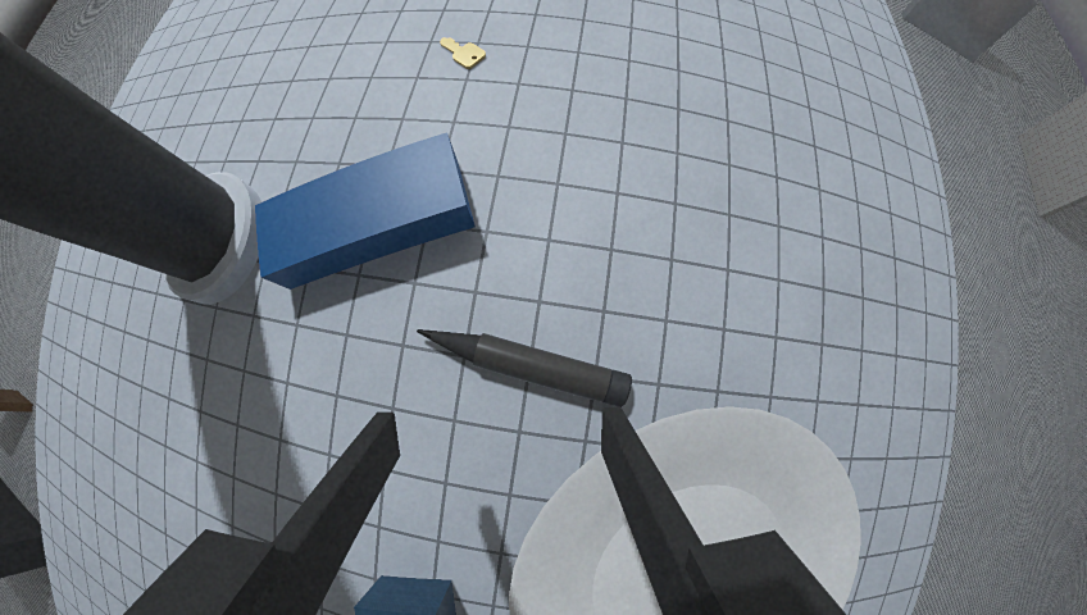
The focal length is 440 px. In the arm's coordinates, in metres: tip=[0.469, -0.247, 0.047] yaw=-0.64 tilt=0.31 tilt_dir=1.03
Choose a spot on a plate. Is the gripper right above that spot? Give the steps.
Plate: at (719, 496)
Spot straight below the gripper: (514, 415)
Error right in the picture ≈ 0.112 m
Error up in the picture ≈ -0.054 m
Picture right, in the arm's axes = (cos(yaw), sin(yaw)) = (cos(-0.64), sin(-0.64)) = (0.802, -0.597)
Picture up, in the arm's axes = (-sin(yaw), cos(yaw)) = (0.597, 0.802)
Move = error right × picture right + error up × picture up = 0.112 × (0.802, -0.597) + (-0.054) × (0.597, 0.802) = (0.058, -0.110) m
Target = tip + move = (0.469, -0.247) + (0.058, -0.110) = (0.527, -0.357) m
Distance to move = √(0.058² + (-0.110)²) = 0.124 m
Lined up (within 0.02 m)? 0.124 ≥ 0.02, so no
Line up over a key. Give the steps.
Key: at (464, 53)
Spot straight below the gripper: (514, 415)
Error right in the picture ≈ -0.030 m
Error up in the picture ≈ 0.236 m
Picture right, in the arm's axes = (cos(yaw), sin(yaw)) = (cos(-0.64), sin(-0.64)) = (0.802, -0.597)
Picture up, in the arm's axes = (-sin(yaw), cos(yaw)) = (0.597, 0.802)
Move = error right × picture right + error up × picture up = -0.030 × (0.802, -0.597) + 0.236 × (0.597, 0.802) = (0.117, 0.207) m
Target = tip + move = (0.469, -0.247) + (0.117, 0.207) = (0.586, -0.040) m
Distance to move = √(0.117² + 0.207²) = 0.238 m
Lined up already (within 0.02 m)? 0.238 ≥ 0.02, so no
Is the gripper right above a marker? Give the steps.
Marker: at (537, 365)
Spot straight below the gripper: (514, 415)
Error right in the picture ≈ 0.014 m
Error up in the picture ≈ 0.025 m
Picture right, in the arm's axes = (cos(yaw), sin(yaw)) = (cos(-0.64), sin(-0.64)) = (0.802, -0.597)
Picture up, in the arm's axes = (-sin(yaw), cos(yaw)) = (0.597, 0.802)
Move = error right × picture right + error up × picture up = 0.014 × (0.802, -0.597) + 0.025 × (0.597, 0.802) = (0.026, 0.012) m
Target = tip + move = (0.469, -0.247) + (0.026, 0.012) = (0.495, -0.235) m
Distance to move = √(0.026² + 0.012²) = 0.029 m
Lined up (within 0.02 m)? 0.029 ≥ 0.02, so no
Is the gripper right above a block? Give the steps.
Block: at (363, 213)
Spot straight below the gripper: (514, 415)
Error right in the picture ≈ -0.075 m
Error up in the picture ≈ 0.105 m
Picture right, in the arm's axes = (cos(yaw), sin(yaw)) = (cos(-0.64), sin(-0.64)) = (0.802, -0.597)
Picture up, in the arm's axes = (-sin(yaw), cos(yaw)) = (0.597, 0.802)
Move = error right × picture right + error up × picture up = -0.075 × (0.802, -0.597) + 0.105 × (0.597, 0.802) = (0.003, 0.129) m
Target = tip + move = (0.469, -0.247) + (0.003, 0.129) = (0.472, -0.118) m
Distance to move = √(0.003² + 0.129²) = 0.129 m
Lined up (within 0.02 m)? 0.129 ≥ 0.02, so no
